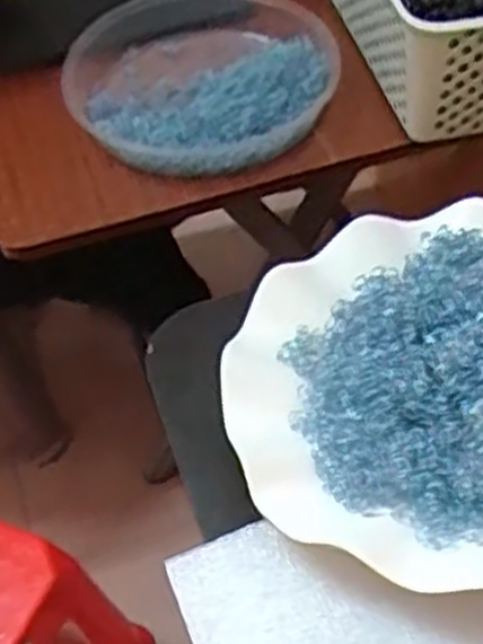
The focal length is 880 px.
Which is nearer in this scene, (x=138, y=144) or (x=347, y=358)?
(x=347, y=358)

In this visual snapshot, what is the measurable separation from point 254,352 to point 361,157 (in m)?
0.492

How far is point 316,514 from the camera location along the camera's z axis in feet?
0.932

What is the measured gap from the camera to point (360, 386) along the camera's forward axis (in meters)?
0.316

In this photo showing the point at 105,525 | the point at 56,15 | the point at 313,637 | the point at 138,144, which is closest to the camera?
the point at 313,637

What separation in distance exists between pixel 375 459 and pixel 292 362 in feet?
0.193

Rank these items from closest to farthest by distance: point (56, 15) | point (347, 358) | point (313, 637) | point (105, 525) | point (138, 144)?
1. point (313, 637)
2. point (347, 358)
3. point (138, 144)
4. point (56, 15)
5. point (105, 525)

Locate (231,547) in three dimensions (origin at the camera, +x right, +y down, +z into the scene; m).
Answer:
(-0.004, 0.077, 0.295)

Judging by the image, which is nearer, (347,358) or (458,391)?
(458,391)

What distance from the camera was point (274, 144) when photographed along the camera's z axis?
78.4 centimetres

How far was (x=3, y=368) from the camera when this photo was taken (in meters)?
1.125

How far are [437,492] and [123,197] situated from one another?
536 millimetres

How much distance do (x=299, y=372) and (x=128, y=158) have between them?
1.542 feet

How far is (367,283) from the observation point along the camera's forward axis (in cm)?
34.5

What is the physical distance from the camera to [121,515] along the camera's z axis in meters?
1.183

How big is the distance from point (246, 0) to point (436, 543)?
751 millimetres

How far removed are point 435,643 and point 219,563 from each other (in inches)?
3.03

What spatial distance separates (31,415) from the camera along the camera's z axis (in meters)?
1.179

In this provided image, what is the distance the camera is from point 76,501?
47.23 inches

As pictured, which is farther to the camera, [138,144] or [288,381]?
[138,144]

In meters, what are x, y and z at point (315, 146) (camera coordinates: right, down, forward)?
(0.065, -0.148, 0.803)

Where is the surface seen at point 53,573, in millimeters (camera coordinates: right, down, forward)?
(-182, 242, 836)

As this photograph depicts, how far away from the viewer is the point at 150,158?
2.512 feet
